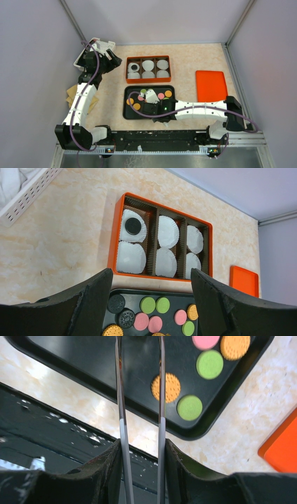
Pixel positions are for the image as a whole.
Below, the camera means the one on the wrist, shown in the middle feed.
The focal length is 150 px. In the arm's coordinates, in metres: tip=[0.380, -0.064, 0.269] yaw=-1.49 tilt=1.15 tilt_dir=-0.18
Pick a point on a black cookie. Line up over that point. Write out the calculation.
Black cookie: pixel (133, 226)
Spot straight below the gripper: (97, 279)
Error right in the picture ≈ 0.078 m
Error up in the picture ≈ 0.142 m
Picture right, in the arm's axes = (cos(yaw), sin(yaw)) = (cos(-1.49), sin(-1.49)) = (0.081, -0.997)
Picture up, in the arm's axes = (-sin(yaw), cos(yaw)) = (0.997, 0.081)
Move = error right × picture right + error up × picture up = 0.078 × (0.081, -0.997) + 0.142 × (0.997, 0.081) = (0.148, -0.066) m
Goal = tip + move = (0.380, -0.064) + (0.148, -0.066) = (0.528, -0.130) m
Distance to move = √(0.148² + (-0.066)²) = 0.162 m
Lined up to begin with (within 0.02 m)? 0.162 ≥ 0.02, so no
